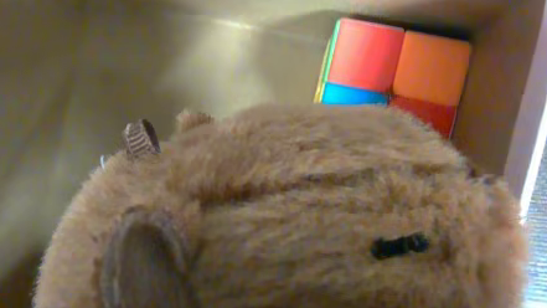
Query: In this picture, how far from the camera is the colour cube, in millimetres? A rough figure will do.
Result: 160
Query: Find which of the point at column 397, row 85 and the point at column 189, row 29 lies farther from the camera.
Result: point at column 189, row 29
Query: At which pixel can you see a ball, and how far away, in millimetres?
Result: not found
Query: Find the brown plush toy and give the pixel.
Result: column 293, row 246
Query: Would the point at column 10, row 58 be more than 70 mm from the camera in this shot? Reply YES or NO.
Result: YES
